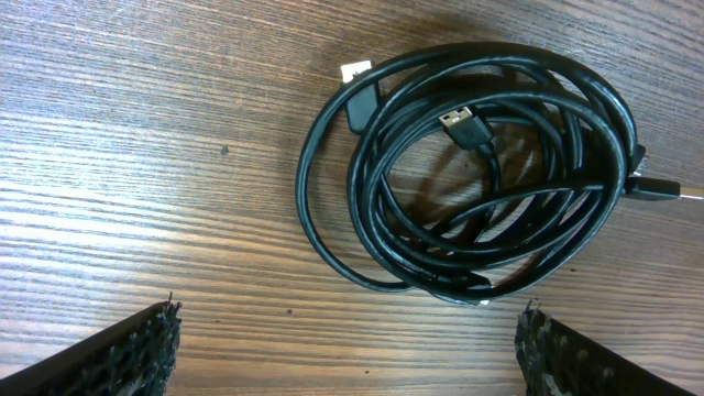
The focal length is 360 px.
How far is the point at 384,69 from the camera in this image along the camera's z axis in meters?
0.133

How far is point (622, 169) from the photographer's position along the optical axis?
0.441ft

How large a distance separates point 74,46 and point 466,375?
323mm

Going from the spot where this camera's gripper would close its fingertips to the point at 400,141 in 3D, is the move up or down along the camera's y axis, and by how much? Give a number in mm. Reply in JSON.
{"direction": "up", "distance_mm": 57}

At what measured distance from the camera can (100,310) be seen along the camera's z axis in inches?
7.60

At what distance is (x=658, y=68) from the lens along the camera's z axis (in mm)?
167

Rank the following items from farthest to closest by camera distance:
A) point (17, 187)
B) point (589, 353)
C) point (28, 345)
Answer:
point (28, 345), point (17, 187), point (589, 353)

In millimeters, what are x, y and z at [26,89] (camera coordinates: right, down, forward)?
(-120, -40, 130)

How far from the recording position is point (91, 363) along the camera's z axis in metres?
0.065

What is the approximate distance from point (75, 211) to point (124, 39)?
0.083 meters

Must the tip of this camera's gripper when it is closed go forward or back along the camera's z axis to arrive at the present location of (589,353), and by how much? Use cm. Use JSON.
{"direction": "back", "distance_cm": 2.5}

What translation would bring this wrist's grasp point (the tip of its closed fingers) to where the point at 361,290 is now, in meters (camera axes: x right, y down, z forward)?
(0.006, 0.022, 0.121)

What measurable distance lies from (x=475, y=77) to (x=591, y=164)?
0.061m

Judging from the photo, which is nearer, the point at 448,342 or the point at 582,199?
the point at 582,199

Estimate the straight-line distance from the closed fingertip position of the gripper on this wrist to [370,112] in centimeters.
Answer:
8.5

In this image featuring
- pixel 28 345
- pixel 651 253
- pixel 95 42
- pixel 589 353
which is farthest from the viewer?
pixel 651 253

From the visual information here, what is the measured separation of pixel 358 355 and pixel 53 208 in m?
0.198

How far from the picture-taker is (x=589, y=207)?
15.5cm

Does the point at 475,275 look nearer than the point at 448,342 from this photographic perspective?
Yes

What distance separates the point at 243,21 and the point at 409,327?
20.6 cm

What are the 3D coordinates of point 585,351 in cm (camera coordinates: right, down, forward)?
(4.7, 3.1, 7.1)

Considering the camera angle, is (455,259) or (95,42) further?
(455,259)

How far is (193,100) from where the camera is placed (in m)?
0.142

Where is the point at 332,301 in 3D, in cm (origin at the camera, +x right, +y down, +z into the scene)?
(-1.2, 6.3, 21.8)

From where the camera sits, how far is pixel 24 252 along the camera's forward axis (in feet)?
0.546

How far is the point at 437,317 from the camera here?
242 millimetres
